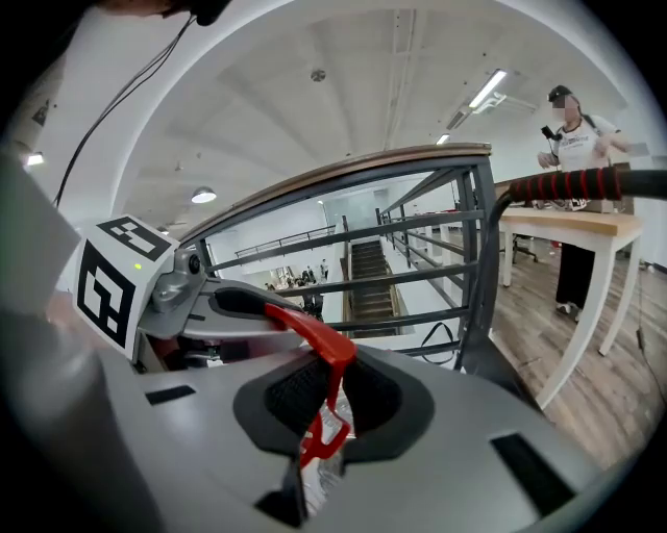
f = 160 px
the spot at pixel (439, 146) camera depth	363 millimeters
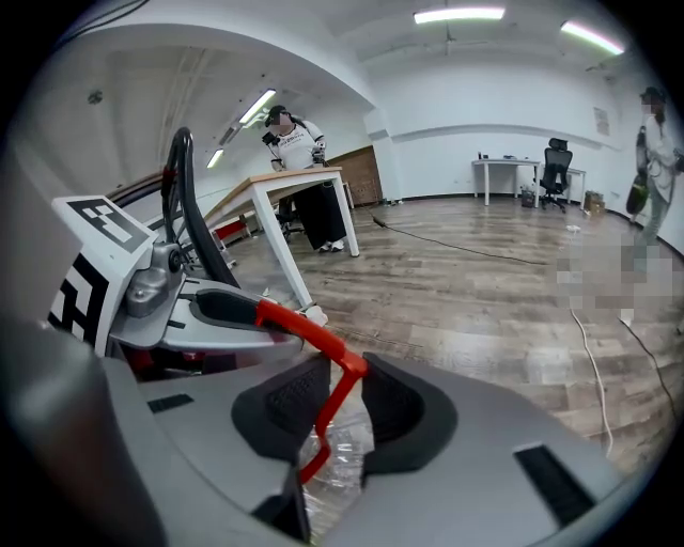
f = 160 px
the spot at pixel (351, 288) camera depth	1050 millimeters
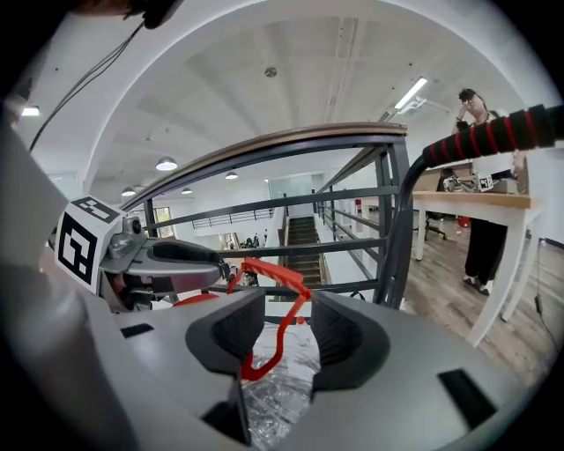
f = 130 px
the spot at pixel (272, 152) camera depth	427 millimeters
